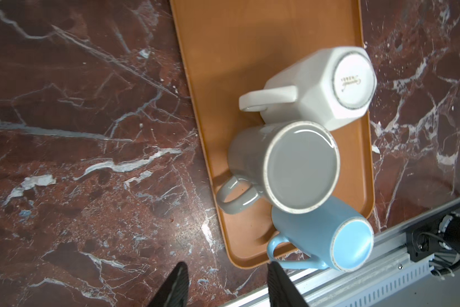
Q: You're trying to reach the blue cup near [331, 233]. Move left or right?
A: Right
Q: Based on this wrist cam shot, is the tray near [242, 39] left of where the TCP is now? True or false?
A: False
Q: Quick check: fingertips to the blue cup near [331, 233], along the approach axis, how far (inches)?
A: Approx. 3.1 inches
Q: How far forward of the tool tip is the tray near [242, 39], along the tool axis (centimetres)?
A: Approx. 22.9 centimetres
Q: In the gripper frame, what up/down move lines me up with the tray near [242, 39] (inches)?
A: Up 4.6 inches
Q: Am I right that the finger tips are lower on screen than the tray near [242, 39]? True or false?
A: True
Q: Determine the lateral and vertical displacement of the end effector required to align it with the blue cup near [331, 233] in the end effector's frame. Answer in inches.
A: Right 4.3 inches / down 2.2 inches
